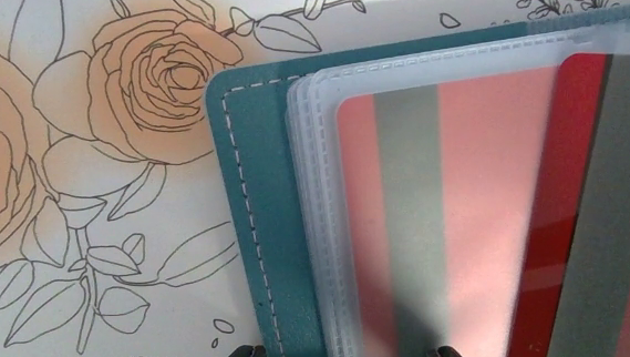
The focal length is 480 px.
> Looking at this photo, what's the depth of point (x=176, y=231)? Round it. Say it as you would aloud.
Four inches
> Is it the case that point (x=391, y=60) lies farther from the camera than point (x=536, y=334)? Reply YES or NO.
NO
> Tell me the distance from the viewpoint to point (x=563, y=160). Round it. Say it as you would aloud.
Three inches
